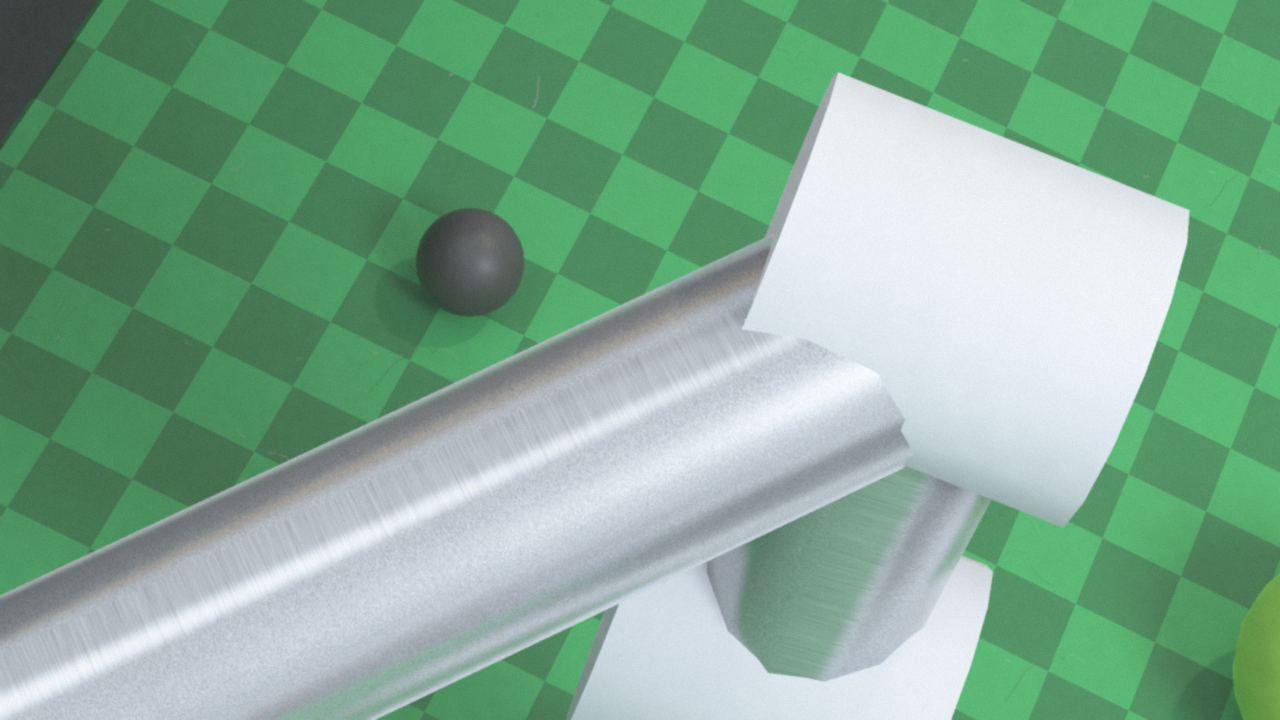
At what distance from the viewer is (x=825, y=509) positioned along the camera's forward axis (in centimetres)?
91.7

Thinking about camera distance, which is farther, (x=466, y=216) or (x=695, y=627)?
(x=466, y=216)

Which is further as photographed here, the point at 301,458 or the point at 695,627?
the point at 695,627

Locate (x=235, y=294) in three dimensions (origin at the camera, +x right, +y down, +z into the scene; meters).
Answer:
(-0.128, -0.021, 1.235)

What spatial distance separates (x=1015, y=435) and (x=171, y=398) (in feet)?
1.336

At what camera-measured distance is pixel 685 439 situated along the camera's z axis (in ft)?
2.840

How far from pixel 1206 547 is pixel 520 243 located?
0.245 meters

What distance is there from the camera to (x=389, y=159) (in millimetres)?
1278

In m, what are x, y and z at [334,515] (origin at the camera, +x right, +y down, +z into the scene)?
(-0.068, 0.034, 0.862)

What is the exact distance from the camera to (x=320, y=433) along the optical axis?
1214 mm

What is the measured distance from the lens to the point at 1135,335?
86.5cm

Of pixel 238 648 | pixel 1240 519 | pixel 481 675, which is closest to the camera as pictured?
pixel 238 648

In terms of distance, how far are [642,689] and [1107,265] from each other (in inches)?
6.83

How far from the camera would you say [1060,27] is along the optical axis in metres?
1.376

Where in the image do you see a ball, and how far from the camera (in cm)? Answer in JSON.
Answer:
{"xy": [470, 262], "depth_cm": 122.4}

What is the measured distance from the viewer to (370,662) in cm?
86.2

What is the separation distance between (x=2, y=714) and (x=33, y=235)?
0.401 metres

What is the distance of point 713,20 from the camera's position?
1342 millimetres
